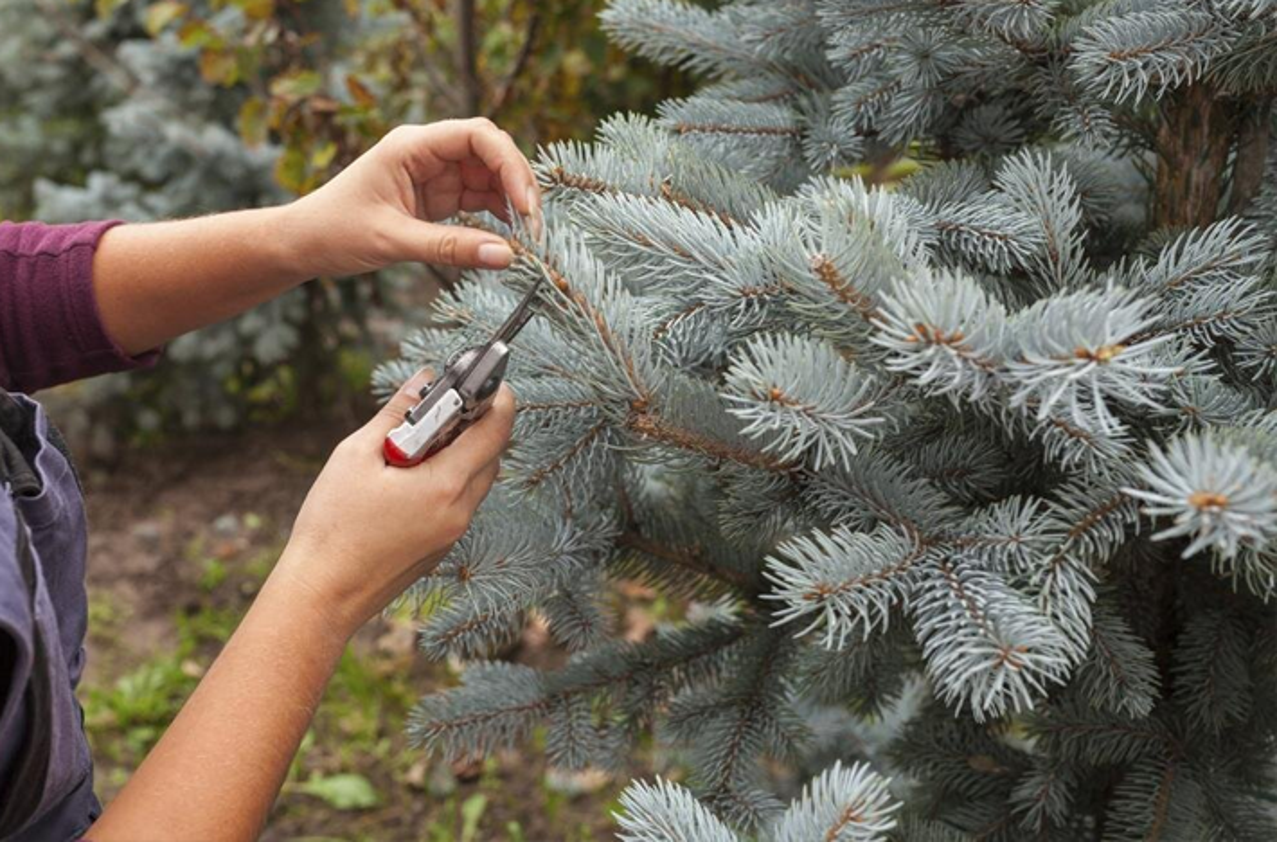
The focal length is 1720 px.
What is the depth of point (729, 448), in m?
0.917
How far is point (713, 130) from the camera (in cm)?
110.0
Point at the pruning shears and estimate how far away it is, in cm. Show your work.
Pixel: (461, 387)
Endpoints: (400, 466), (549, 270)
Size in the image = sqrt((549 - 400)**2 + (466 - 270)**2) = 246 px
Actual size ~ 13.0 cm
Distance = focal length * actual size / size in the image = 1720 * 13.0 / 246 = 90.9 cm
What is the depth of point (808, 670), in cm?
111.0
